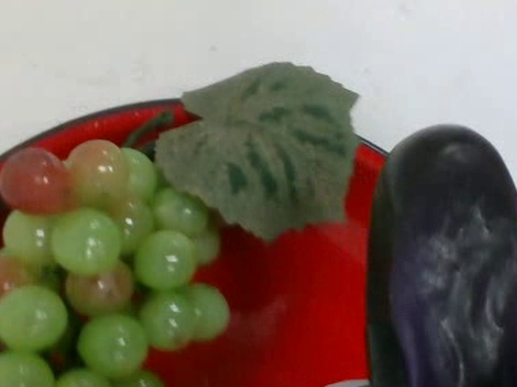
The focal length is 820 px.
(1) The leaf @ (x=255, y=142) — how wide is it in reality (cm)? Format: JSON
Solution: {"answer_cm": 7}
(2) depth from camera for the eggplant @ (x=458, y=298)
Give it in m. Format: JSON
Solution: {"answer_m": 0.19}
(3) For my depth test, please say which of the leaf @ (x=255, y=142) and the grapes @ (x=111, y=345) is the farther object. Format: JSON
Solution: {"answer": "leaf"}
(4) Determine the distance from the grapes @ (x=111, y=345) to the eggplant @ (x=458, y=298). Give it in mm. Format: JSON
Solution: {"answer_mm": 121}
